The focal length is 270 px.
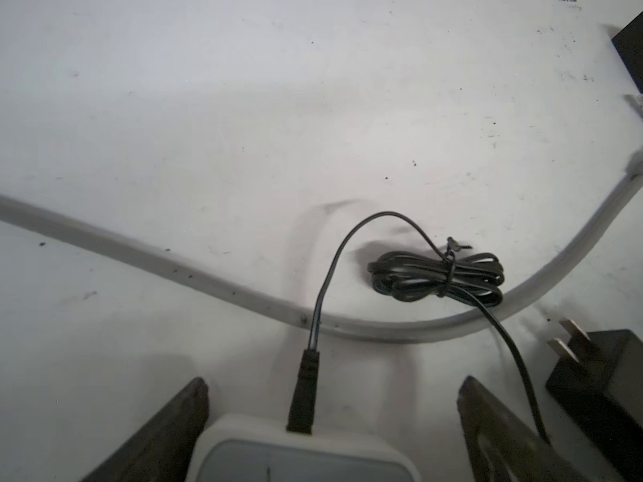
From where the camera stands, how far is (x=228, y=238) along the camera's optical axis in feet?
0.38

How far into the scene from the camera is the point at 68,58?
0.439 ft

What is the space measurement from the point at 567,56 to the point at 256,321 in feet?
1.01

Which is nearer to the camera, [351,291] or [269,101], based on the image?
[351,291]

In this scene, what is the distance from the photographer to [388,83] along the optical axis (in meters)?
0.17

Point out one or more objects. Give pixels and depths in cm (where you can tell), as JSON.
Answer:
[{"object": "black barrel plug", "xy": [303, 388]}, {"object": "power adapter", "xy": [632, 401], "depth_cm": 9.7}, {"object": "grey Ethernet cable", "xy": [157, 258]}, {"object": "tied coil", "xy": [437, 275], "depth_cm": 11.1}, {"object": "white box", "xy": [307, 453]}]

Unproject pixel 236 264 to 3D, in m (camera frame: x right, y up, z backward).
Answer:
(-0.035, -0.009, -0.114)

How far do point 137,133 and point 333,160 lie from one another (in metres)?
0.09

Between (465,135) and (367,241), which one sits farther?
(465,135)

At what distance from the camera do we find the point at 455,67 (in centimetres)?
18.2

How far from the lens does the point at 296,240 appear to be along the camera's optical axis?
12.1cm

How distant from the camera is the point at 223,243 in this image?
11.6cm

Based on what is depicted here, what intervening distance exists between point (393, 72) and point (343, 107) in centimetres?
4.8

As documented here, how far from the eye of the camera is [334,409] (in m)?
0.10

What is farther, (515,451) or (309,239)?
(309,239)

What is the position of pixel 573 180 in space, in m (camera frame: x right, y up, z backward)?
(0.161, 0.036, -0.165)

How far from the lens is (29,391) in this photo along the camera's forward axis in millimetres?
91
